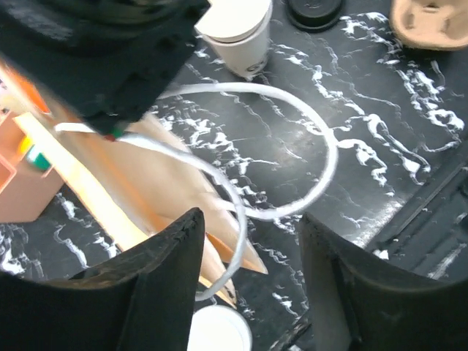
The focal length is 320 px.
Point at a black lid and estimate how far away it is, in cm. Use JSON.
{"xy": [314, 14], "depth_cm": 43.4}
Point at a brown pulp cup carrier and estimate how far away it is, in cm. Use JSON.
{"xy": [438, 25], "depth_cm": 41.5}
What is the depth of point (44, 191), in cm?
45.2
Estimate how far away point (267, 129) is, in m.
0.442
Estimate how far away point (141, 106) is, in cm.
12.8
